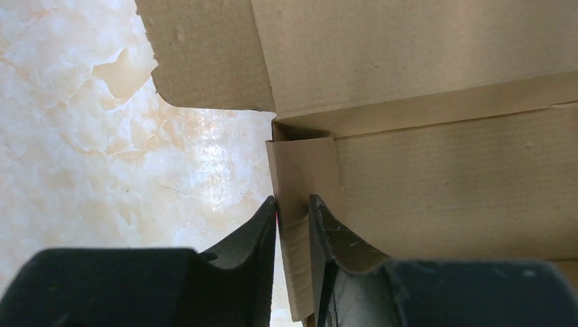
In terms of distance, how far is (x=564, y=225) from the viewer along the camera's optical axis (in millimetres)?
170

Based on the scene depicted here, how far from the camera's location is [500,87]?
0.12m

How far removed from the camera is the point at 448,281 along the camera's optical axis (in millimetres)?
32

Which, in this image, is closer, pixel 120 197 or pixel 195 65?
pixel 195 65

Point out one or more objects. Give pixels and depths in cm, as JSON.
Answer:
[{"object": "box", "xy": [443, 170], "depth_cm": 17.3}]

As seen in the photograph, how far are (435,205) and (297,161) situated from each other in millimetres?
94

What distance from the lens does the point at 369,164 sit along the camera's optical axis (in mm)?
178

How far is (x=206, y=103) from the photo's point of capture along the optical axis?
0.12 metres

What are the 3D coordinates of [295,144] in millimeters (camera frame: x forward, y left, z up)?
(143, -1, 9)

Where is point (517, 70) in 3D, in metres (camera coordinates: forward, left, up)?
(0.113, -0.087, 0.036)

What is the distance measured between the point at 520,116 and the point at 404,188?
7.4cm

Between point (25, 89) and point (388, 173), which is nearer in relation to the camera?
point (388, 173)

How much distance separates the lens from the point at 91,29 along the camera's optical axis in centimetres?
19.2

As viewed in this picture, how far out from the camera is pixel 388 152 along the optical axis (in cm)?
17.5

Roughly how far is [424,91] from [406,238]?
10.3 cm

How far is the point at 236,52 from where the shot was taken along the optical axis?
0.12 m

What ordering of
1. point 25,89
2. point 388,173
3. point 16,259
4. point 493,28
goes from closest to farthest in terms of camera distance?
point 493,28 → point 388,173 → point 25,89 → point 16,259
